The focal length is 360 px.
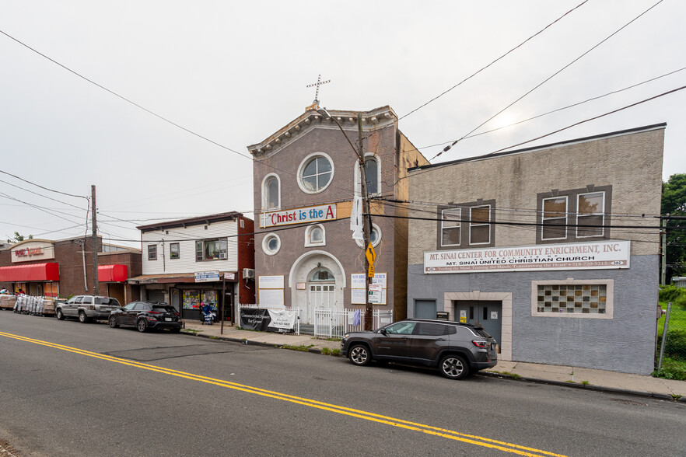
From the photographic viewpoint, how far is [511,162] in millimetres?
12867

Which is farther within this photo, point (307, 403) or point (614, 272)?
point (614, 272)

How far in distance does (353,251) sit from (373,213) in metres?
2.00

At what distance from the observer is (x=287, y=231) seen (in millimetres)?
18719

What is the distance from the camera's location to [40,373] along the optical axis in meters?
8.59

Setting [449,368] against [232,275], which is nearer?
[449,368]

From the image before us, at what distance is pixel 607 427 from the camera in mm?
6121

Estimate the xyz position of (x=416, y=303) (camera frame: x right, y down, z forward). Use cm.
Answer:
(293, 299, 1434)

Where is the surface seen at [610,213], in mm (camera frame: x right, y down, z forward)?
(8320, -472, 11211)

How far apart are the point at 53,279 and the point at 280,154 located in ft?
86.4

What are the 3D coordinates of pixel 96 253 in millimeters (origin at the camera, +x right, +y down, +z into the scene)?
(-15735, 1611, 22938)

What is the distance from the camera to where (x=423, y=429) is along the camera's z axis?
562cm

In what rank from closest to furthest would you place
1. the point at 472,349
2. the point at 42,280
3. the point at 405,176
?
1. the point at 472,349
2. the point at 405,176
3. the point at 42,280

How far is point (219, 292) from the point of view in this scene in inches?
869

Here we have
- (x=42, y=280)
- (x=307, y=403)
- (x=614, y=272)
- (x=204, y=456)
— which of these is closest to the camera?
(x=204, y=456)

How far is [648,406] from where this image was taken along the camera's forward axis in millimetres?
7656

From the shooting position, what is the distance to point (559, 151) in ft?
39.6

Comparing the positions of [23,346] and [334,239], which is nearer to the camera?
[23,346]

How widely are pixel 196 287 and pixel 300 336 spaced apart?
32.8ft

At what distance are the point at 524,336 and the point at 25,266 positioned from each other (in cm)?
4132

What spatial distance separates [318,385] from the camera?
26.3 ft

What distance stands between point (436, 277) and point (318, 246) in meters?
6.21

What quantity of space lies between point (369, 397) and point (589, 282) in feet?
27.9
